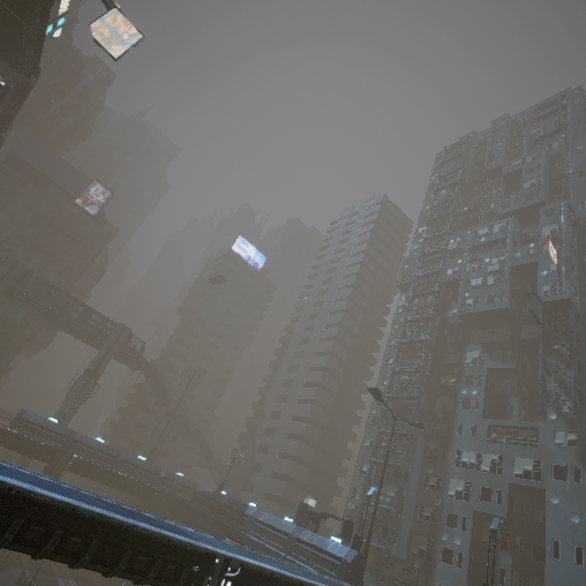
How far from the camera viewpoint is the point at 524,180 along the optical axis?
53.9 metres

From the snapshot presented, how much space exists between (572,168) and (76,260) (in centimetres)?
8165

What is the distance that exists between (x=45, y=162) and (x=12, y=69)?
138 ft

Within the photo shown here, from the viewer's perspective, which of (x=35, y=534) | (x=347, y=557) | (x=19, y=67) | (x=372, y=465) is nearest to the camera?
(x=35, y=534)

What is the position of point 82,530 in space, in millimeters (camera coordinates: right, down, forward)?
(-7414, 8375, 12951)

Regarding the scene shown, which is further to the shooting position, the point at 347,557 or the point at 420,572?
the point at 420,572

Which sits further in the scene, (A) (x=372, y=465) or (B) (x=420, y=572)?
(A) (x=372, y=465)

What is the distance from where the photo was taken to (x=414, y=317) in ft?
169

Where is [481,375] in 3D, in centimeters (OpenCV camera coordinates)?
(2178, 956, 4219)

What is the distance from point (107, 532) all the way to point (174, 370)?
67418 millimetres

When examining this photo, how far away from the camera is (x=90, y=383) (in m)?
54.0

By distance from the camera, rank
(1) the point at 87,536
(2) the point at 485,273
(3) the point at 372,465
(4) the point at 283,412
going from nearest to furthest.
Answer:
(1) the point at 87,536 < (3) the point at 372,465 < (2) the point at 485,273 < (4) the point at 283,412

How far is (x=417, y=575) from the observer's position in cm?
3542

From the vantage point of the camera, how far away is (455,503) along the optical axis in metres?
36.0

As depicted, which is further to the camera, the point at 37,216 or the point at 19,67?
the point at 37,216

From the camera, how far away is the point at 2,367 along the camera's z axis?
6097 cm

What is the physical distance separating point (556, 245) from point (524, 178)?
55.9 ft

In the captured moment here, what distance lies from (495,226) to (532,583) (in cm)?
3986

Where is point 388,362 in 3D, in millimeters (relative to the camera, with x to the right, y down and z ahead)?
(13888, 10224, 53416)

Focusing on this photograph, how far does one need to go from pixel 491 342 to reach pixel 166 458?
61.8m

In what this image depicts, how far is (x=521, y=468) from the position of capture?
33826 millimetres

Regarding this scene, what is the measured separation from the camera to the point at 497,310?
4261 cm

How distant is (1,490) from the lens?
1170cm
